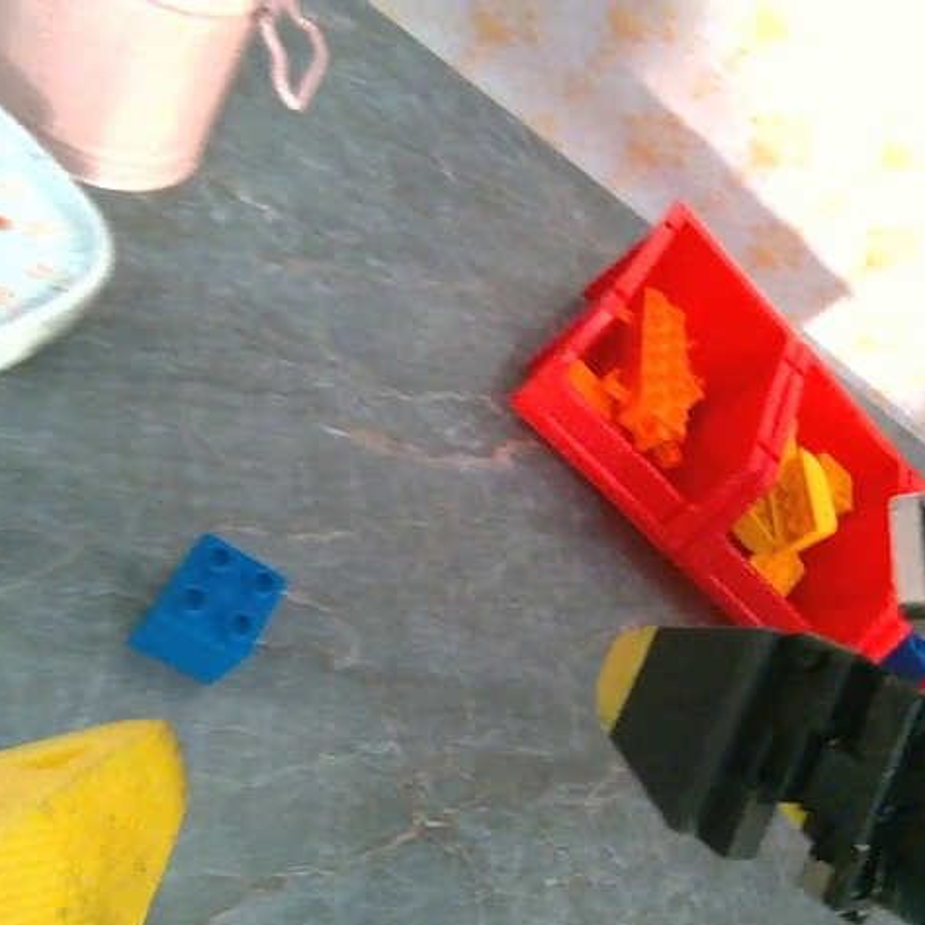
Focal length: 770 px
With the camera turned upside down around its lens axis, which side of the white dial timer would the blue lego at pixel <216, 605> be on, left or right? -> left
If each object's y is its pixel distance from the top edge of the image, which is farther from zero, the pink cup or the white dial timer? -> the white dial timer
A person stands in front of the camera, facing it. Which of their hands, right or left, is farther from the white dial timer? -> left
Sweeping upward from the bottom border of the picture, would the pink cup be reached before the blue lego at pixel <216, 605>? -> no
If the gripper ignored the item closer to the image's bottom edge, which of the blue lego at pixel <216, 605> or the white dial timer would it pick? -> the white dial timer
